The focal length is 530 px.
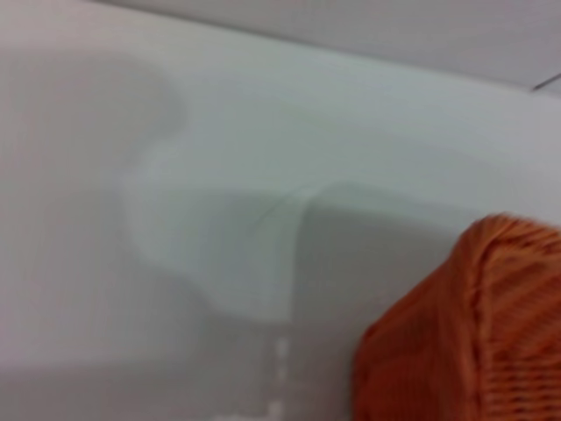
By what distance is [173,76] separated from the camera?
0.888 ft

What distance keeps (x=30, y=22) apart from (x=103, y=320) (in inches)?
5.46

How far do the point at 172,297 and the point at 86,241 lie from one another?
0.04 meters

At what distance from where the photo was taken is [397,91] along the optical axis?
329 millimetres

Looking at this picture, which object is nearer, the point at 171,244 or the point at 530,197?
the point at 171,244

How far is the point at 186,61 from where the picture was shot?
0.28 metres

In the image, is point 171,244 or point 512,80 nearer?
point 171,244

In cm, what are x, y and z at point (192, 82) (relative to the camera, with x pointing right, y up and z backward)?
(-4.2, 6.7, -27.4)

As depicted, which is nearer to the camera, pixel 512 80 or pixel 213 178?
pixel 213 178

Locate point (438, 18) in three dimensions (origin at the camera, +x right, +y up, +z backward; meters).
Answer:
(0.089, 0.105, -0.291)

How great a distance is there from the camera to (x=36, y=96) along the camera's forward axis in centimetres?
23.5

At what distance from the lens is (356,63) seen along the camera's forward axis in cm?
32.1

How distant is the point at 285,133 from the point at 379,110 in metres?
0.07

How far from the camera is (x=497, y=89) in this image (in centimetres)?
36.7

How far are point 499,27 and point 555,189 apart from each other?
0.12 m

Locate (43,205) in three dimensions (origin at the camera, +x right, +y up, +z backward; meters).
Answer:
(-0.095, 0.003, -0.222)

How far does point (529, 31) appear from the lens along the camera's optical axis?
306 millimetres

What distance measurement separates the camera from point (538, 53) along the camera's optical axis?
1.083 feet

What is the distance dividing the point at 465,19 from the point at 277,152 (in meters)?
0.13

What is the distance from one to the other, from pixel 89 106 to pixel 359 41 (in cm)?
15.5

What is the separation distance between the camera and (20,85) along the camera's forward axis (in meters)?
0.23
